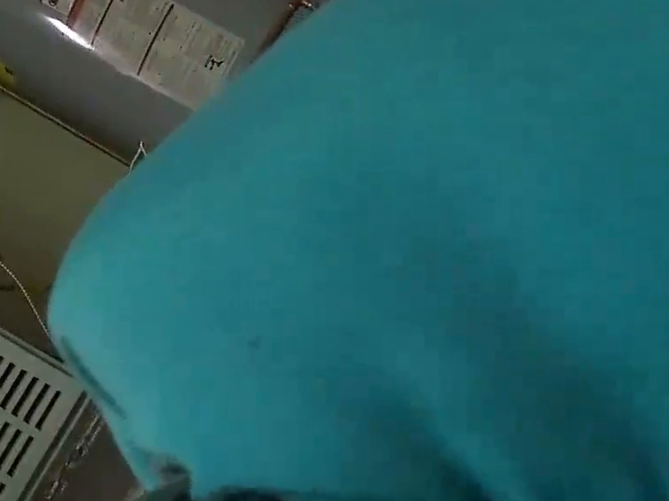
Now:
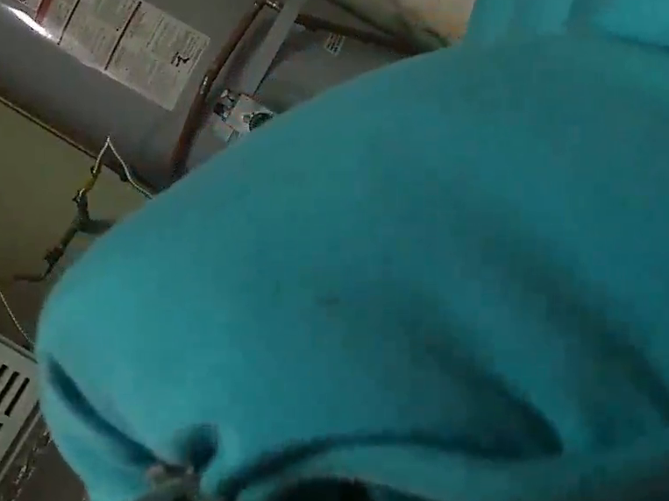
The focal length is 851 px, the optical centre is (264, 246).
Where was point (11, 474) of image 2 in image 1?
[43, 489]
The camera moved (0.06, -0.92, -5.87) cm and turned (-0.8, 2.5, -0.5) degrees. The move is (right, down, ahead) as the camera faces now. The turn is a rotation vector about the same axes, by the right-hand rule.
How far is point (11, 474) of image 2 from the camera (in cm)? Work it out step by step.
Match in image 1: (43, 489)
Lens distortion: small
With the camera's turn undone = (43, 489) rotated by (0.8, -2.5, 0.5) degrees = (2, 477)
Parallax in x = 2 − 11 = -9 px, too small to triangulate
Estimated depth ≈ 157.7 cm
